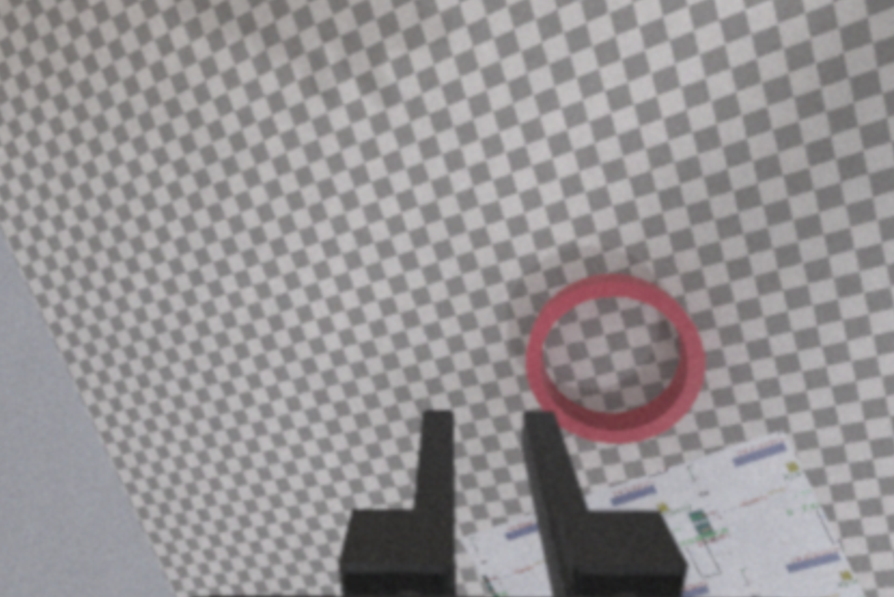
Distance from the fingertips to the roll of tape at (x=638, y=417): 18.1cm.
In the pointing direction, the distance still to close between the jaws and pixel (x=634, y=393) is 14.6cm.
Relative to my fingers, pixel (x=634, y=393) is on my right.
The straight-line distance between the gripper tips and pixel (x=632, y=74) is 21.2cm.
